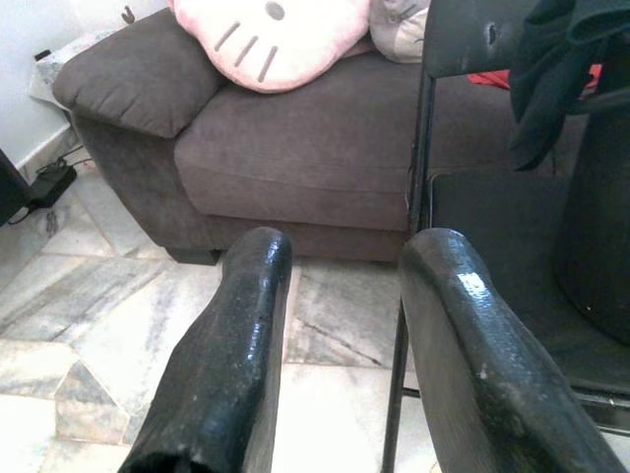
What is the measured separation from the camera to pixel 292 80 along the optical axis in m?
0.73

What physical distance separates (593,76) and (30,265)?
4.266ft

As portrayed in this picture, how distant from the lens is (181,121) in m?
0.73

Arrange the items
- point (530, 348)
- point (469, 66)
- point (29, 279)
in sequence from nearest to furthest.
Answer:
point (530, 348) → point (469, 66) → point (29, 279)

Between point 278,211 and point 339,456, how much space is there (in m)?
0.46

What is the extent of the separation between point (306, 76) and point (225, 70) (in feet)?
0.50

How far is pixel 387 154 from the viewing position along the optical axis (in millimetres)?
676

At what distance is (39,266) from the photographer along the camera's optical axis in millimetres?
1089

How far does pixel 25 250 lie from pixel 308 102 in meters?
0.97

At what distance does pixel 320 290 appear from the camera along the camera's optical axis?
955 mm

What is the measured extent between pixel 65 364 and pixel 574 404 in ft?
3.40

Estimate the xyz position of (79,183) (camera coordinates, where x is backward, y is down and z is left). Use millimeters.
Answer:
(-1350, -188, 814)

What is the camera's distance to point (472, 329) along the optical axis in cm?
6.3

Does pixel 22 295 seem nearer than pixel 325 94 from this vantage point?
No

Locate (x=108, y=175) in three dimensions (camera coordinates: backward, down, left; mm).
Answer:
(-842, -134, 443)

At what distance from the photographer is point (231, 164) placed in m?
0.74

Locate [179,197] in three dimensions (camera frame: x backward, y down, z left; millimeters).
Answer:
(-838, -86, 289)

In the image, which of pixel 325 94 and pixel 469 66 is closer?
pixel 469 66

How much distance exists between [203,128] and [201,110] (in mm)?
51

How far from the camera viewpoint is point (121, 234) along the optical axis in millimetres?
1152

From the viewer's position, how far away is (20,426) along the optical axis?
30.77 inches

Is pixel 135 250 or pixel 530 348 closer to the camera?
pixel 530 348

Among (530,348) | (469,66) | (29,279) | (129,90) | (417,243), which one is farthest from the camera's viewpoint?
(29,279)
